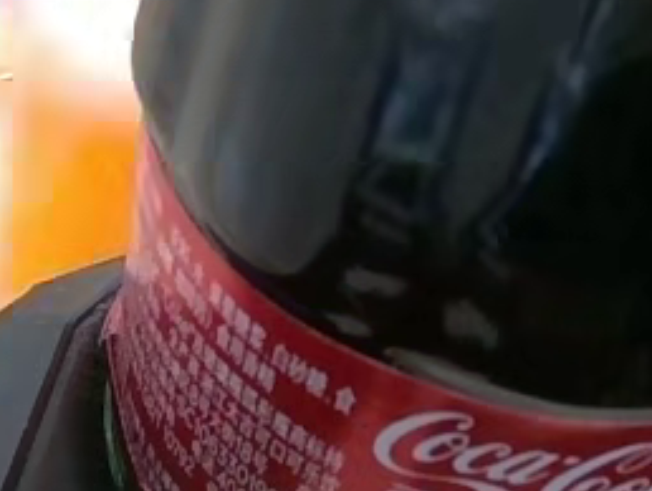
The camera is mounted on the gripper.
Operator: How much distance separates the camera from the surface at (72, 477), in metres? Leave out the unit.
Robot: 0.070
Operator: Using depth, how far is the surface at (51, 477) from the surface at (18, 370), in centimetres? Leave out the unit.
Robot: 0.9
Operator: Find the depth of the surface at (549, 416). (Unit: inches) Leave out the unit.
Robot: 2.1
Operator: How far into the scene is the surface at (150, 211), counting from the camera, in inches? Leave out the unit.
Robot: 2.5
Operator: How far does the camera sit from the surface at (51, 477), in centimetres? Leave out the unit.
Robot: 6.6
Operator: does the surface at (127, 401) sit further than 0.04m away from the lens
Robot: yes
